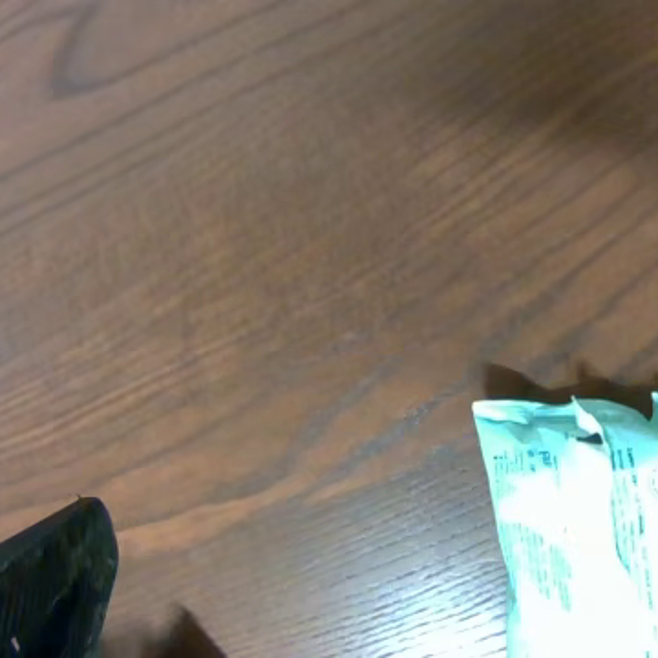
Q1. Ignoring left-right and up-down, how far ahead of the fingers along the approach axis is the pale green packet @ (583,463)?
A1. About 108 millimetres.

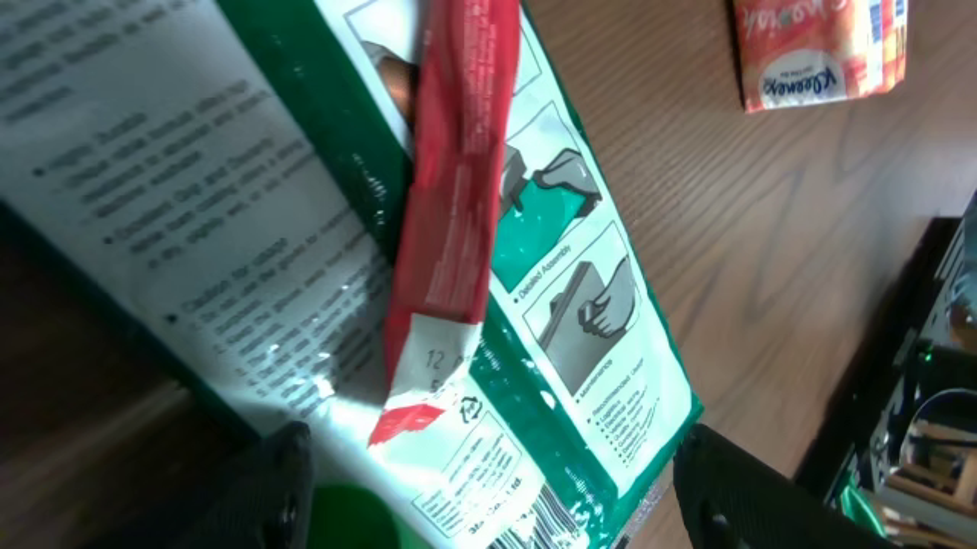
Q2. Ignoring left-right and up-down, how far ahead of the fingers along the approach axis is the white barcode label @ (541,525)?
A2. About 43 millimetres.

